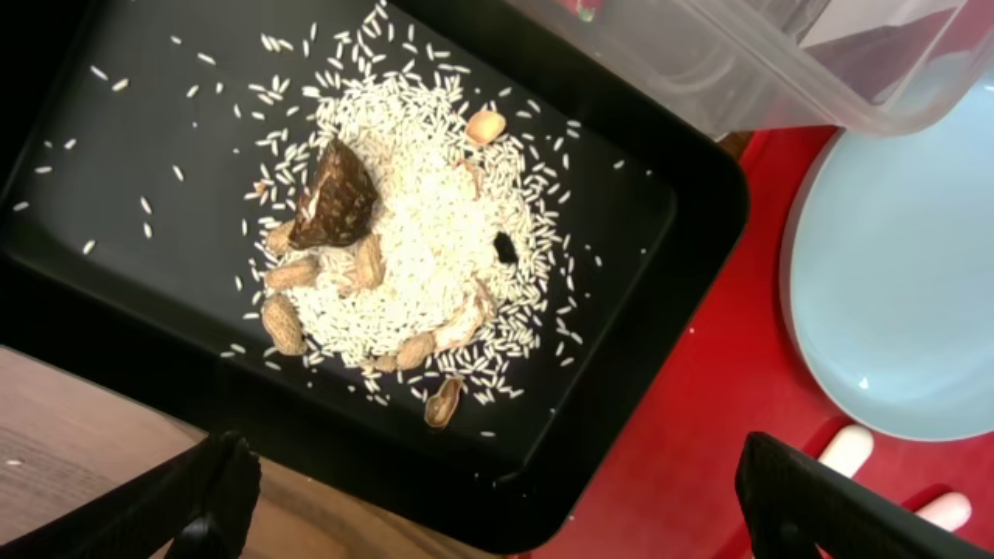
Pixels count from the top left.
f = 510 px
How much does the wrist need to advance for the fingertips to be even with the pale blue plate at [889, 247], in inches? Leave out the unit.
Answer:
6.2
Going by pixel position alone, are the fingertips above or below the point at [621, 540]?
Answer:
above
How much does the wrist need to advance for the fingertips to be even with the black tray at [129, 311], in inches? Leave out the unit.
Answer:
4.4
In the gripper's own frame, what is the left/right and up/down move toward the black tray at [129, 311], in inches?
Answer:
left: 6.1 and down: 1.3
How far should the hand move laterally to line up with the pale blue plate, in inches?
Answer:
right: 7.6
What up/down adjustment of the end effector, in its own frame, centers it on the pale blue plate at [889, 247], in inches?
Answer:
down: 0.8
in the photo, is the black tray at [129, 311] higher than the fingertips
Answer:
yes
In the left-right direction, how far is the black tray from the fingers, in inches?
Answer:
left: 6.1
